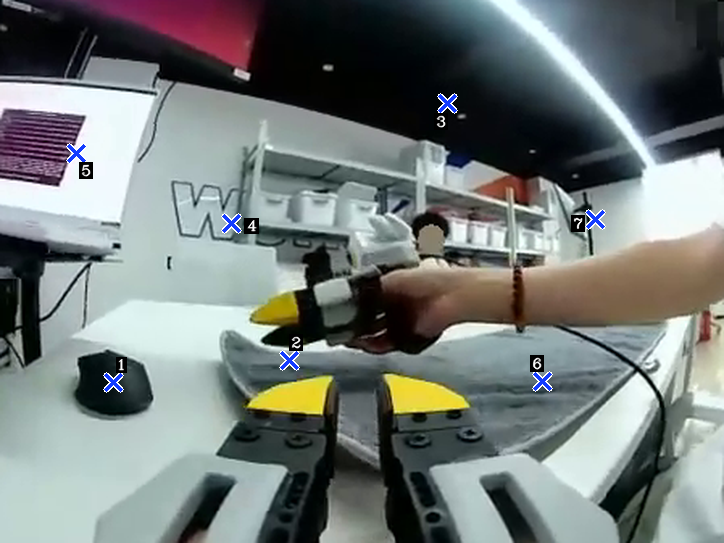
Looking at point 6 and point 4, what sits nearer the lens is point 6.
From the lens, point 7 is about 4.49 m away.
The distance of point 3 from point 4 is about 2.38 m.
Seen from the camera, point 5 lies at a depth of 0.30 m.
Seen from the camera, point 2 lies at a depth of 0.40 m.
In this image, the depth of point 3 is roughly 3.06 m.
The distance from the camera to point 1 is 0.18 m.
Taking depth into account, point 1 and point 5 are 0.32 m apart.
